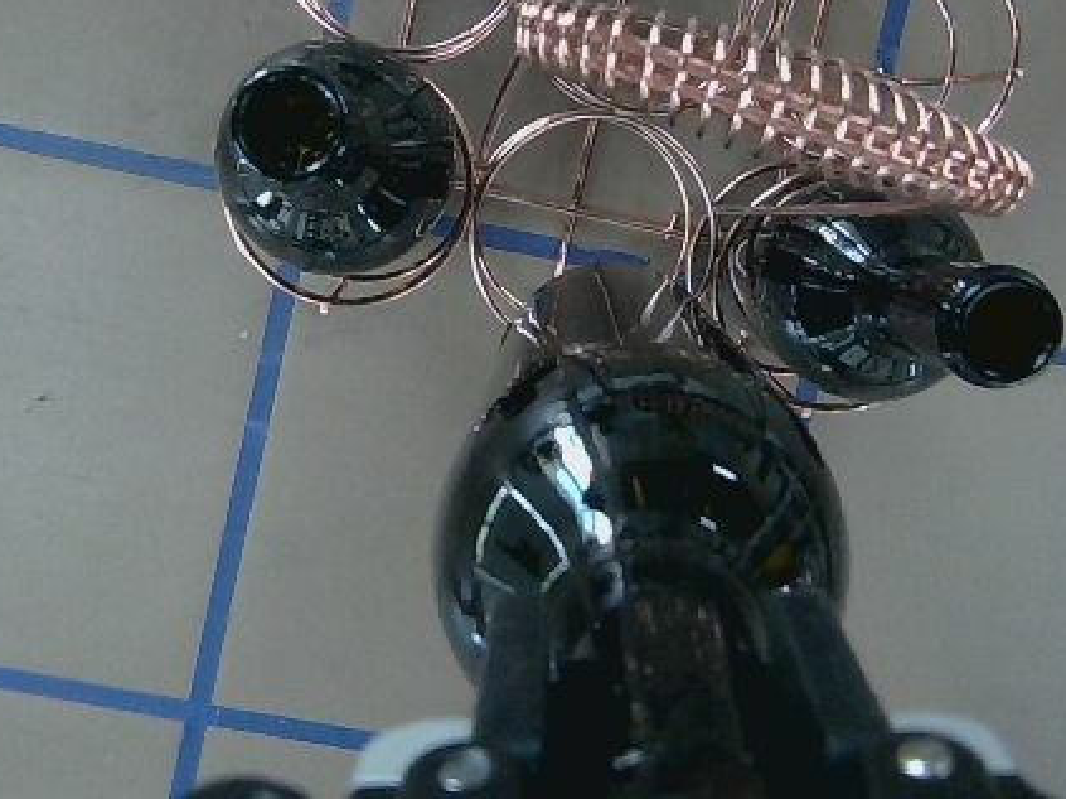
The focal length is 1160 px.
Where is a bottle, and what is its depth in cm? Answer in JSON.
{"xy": [333, 152], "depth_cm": 25.3}
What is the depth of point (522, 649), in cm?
14.0
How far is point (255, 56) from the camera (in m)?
0.497
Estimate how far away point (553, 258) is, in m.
0.512
